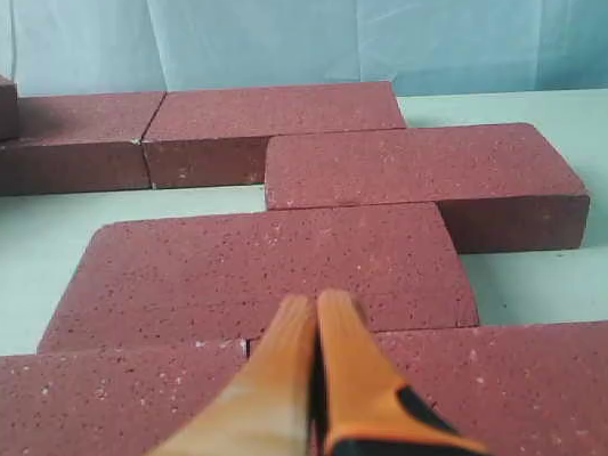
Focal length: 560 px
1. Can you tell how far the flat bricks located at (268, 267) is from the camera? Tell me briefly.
351mm, roughly.
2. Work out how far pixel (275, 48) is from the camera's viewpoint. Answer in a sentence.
That's 681mm.
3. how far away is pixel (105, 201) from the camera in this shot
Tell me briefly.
About 515mm from the camera.
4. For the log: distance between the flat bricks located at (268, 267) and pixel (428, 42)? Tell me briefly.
roughly 437mm
